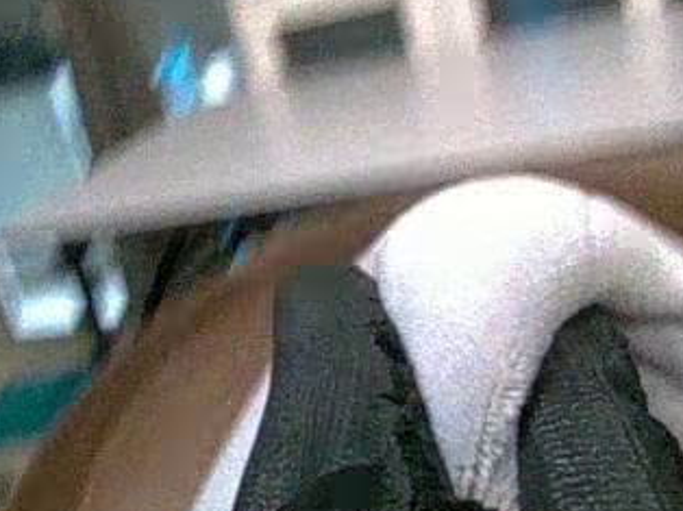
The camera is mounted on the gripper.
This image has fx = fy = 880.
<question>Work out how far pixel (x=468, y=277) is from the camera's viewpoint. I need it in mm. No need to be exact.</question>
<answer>76</answer>
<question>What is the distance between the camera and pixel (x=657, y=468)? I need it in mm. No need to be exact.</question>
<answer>61</answer>
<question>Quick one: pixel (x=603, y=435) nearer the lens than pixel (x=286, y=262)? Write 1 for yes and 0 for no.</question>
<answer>1</answer>
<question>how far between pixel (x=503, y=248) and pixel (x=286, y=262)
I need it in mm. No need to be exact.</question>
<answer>682</answer>
